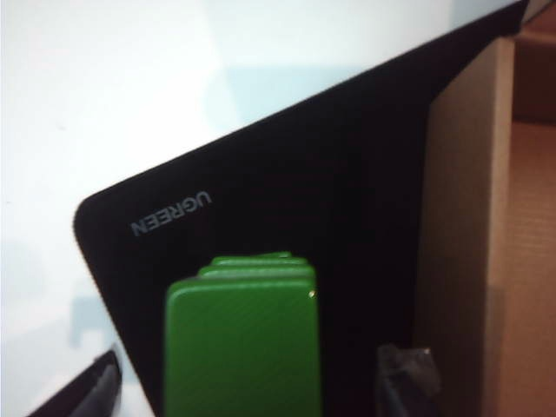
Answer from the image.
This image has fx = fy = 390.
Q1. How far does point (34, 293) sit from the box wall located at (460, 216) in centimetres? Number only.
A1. 17.6

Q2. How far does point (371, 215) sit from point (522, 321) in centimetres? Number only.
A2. 7.9

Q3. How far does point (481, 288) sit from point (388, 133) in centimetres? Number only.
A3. 8.8

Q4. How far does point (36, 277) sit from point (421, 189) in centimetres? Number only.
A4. 17.4

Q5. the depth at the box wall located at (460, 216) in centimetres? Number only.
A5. 13.7

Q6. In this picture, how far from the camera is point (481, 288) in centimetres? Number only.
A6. 11.8

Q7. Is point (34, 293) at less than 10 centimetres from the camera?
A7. Nope

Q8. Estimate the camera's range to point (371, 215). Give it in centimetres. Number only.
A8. 17.8

